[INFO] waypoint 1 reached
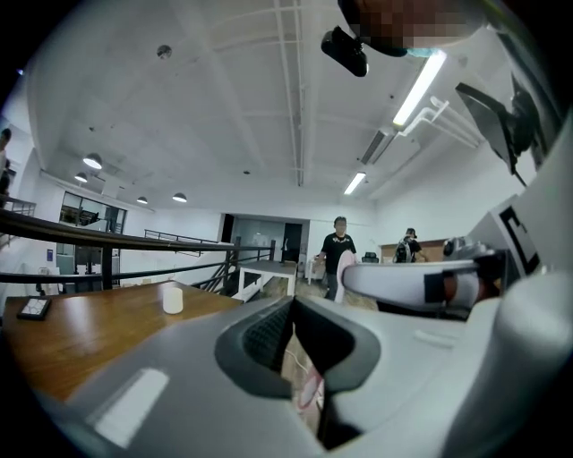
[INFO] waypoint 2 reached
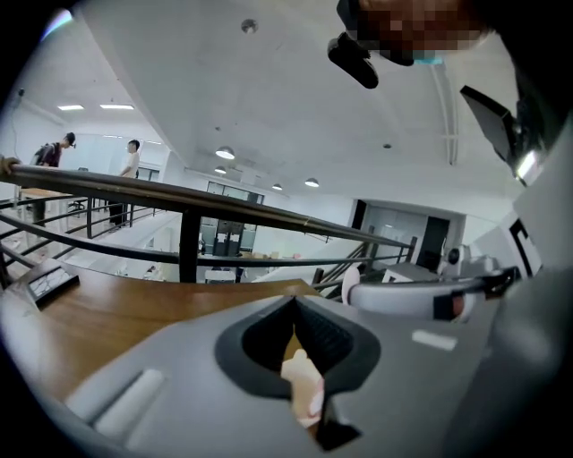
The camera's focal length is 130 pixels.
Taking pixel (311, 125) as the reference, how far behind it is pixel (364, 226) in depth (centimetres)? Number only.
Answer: 258
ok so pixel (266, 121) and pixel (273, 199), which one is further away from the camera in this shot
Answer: pixel (273, 199)
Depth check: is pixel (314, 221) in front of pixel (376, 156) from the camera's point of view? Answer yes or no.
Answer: Yes.
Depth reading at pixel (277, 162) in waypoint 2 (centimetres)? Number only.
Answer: 559
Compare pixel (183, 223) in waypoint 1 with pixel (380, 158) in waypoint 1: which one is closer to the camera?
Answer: pixel (380, 158) in waypoint 1
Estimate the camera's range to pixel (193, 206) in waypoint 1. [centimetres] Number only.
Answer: 501
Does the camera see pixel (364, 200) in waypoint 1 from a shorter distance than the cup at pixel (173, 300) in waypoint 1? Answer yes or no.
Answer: No.
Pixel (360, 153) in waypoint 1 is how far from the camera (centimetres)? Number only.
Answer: 282
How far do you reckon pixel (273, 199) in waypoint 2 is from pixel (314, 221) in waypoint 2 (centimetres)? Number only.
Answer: 799
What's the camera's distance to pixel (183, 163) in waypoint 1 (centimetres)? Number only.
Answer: 363
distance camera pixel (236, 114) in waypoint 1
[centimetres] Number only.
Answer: 213
